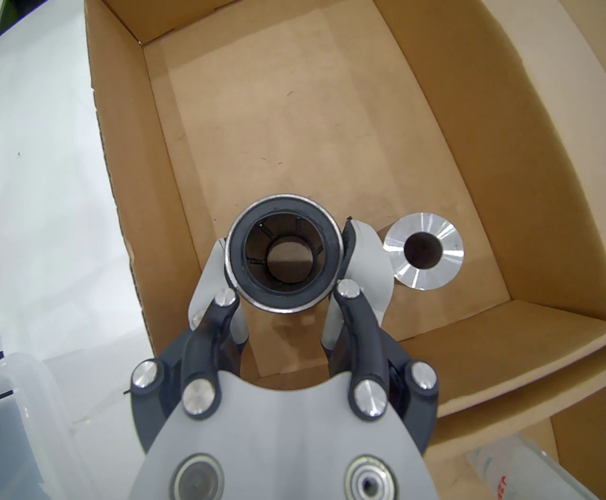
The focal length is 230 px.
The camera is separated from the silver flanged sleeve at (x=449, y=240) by 10.5 cm.
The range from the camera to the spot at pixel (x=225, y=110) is 17.8 cm.
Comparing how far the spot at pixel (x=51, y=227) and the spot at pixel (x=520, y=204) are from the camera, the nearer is the spot at pixel (x=520, y=204).
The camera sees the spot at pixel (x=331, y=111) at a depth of 16.7 cm.
